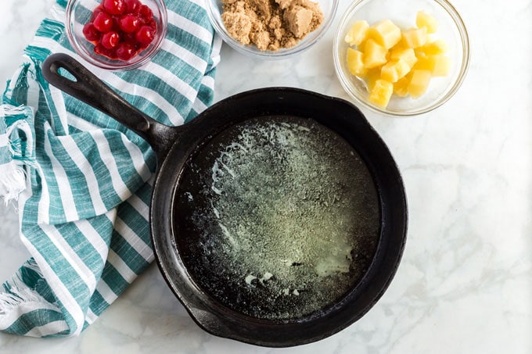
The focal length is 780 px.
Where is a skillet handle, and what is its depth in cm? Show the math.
Position in the image: (106, 100)
Edge pixels: (45, 59), (170, 145)
Span in pixels = sqrt((170 - 45)^2 + (145 - 59)^2) = 152 px
True span ≈ 14.5 cm
Depth = focal length * true span / span in pixels = 780 * 14.5 / 152 = 74.4 cm
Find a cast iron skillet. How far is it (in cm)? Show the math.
Position in the image: (202, 135)
Edge pixels: (48, 57), (386, 285)
Span in pixels = sqrt((386 - 48)^2 + (285 - 57)^2) = 408 px
True span ≈ 41.7 cm
Depth = focal length * true span / span in pixels = 780 * 41.7 / 408 = 79.7 cm
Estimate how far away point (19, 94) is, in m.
0.81
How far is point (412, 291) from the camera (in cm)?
82.5
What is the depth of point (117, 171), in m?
0.79
